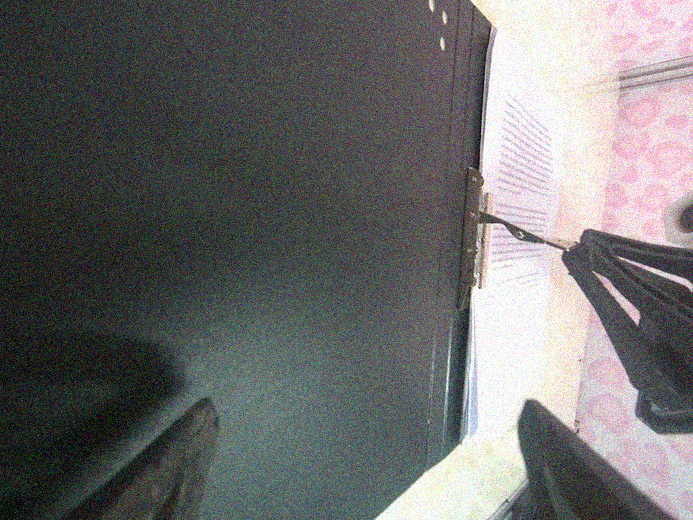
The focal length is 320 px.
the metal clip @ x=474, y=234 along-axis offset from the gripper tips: 15.0 cm
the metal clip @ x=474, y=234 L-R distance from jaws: Right: 8.4 cm
